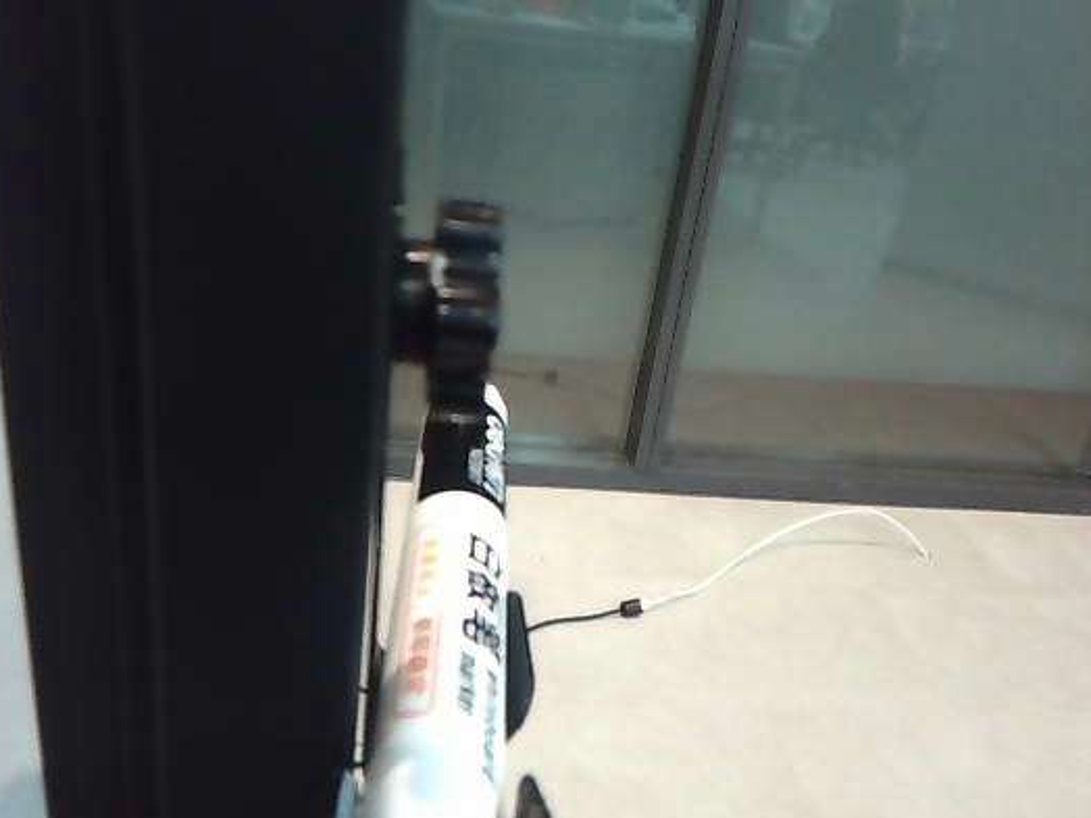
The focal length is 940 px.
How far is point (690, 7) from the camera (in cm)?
140.4
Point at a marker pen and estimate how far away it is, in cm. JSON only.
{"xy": [459, 623], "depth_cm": 12.0}
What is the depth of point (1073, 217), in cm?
160.5
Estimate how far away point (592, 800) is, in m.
1.168
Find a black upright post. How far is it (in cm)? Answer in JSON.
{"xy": [200, 456], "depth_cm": 8.4}
